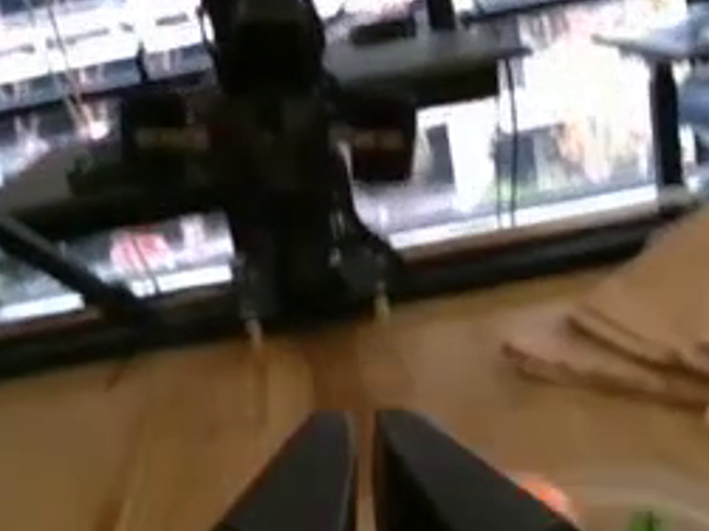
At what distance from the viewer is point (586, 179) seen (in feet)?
11.32

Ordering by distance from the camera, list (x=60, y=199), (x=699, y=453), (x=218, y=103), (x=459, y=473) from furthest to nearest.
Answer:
(x=60, y=199), (x=218, y=103), (x=699, y=453), (x=459, y=473)

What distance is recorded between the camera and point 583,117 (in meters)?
3.41

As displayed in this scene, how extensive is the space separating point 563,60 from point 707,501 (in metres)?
3.07

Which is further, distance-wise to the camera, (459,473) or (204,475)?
(204,475)

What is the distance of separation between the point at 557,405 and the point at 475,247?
1.011 ft

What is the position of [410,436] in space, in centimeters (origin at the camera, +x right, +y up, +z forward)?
(0.6, -1.8, 9.6)

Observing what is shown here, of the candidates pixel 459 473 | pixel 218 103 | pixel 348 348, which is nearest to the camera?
pixel 459 473

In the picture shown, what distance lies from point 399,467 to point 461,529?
0.02 meters

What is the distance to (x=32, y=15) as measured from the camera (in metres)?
3.18

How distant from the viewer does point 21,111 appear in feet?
10.78

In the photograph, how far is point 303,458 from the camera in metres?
0.09

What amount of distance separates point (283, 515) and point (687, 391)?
0.55 metres

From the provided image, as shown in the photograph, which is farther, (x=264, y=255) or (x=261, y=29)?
(x=264, y=255)

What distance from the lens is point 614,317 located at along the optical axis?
683mm

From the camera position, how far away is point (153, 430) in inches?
25.83

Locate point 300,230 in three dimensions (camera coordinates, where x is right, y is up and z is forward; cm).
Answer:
(-4.7, 2.9, 78.0)

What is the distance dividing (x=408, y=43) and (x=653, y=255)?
36.40 inches

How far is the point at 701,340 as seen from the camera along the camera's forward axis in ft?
2.02

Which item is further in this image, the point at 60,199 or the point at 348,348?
the point at 60,199

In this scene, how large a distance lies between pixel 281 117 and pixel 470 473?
521 mm

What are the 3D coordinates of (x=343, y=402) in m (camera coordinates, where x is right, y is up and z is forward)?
(-0.010, -0.098, 0.657)

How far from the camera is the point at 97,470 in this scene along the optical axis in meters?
0.61
